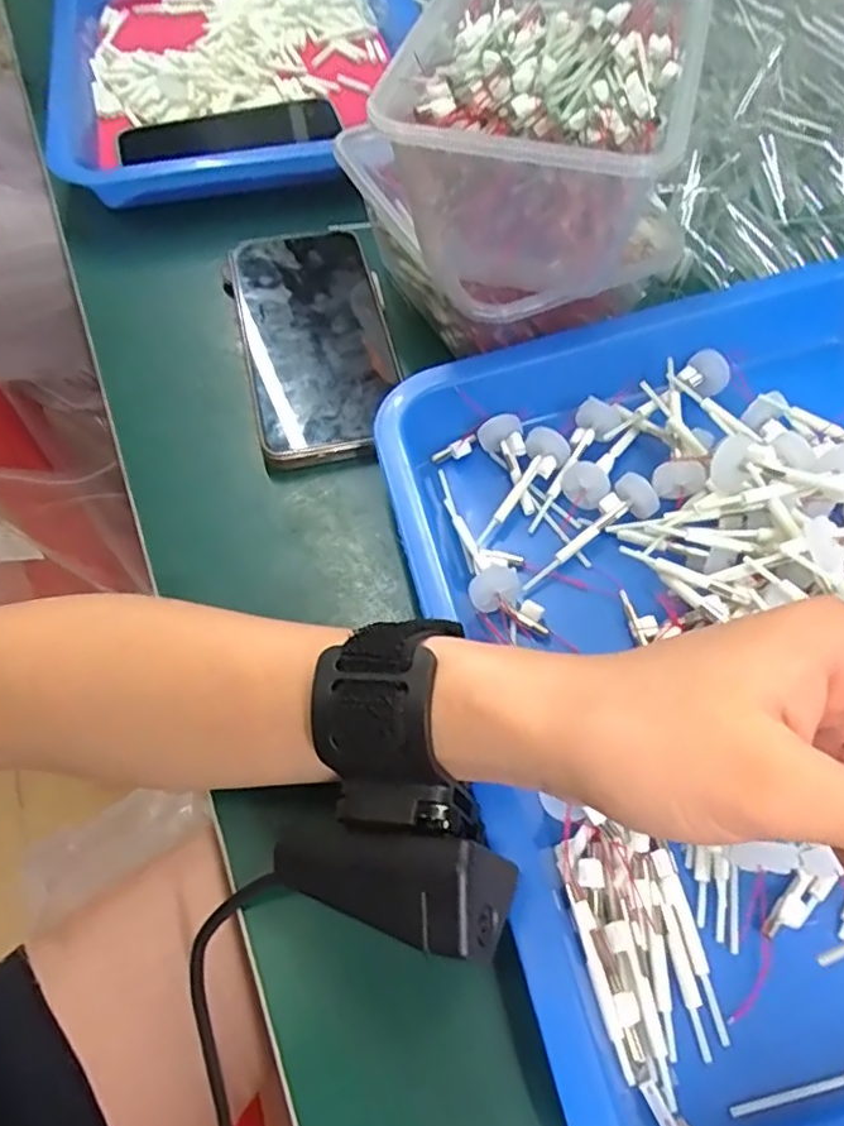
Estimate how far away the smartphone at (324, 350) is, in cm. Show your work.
Opposite edges: (292, 236), (337, 461)
Actual span across the view ≈ 12.2 cm
Apparent span = sqrt((337 - 292)^2 + (461 - 236)^2) = 229 px
Focal length ≈ 710 px
Depth = focal length * actual span / apparent span = 710 * 12.2 / 229 = 37.8 cm
